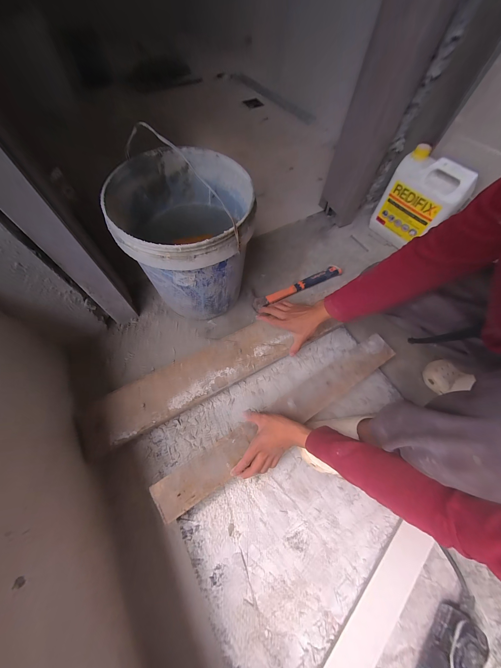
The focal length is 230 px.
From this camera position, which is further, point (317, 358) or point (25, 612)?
point (317, 358)

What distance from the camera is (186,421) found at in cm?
55.7

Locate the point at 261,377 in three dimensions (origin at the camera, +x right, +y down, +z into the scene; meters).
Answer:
(0.028, 0.117, 0.609)

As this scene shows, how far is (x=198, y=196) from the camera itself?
60.5 centimetres

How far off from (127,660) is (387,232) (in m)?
1.219

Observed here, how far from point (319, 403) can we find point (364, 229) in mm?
718

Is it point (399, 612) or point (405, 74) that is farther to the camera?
point (405, 74)

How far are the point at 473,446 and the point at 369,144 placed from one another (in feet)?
2.688

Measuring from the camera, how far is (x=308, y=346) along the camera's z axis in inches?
25.82

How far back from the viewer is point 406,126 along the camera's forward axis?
64.7cm

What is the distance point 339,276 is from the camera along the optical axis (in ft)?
2.578

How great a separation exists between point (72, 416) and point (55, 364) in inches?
5.18

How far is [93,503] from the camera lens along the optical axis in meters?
0.439

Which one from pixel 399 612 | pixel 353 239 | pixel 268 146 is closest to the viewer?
pixel 399 612

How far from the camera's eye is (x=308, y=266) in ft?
2.651

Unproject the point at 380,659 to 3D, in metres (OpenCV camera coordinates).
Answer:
(0.222, 0.554, 0.388)

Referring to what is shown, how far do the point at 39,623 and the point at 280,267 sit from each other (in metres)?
0.868

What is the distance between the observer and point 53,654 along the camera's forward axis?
0.280 m

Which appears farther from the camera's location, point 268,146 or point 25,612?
point 268,146

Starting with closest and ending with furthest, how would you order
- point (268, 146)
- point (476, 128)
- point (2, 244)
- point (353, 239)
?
point (2, 244) < point (476, 128) < point (353, 239) < point (268, 146)

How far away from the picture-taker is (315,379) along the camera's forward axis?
0.571 metres

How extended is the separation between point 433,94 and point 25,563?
48.48 inches

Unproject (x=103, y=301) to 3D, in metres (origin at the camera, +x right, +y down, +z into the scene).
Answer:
(-0.369, -0.083, 0.573)
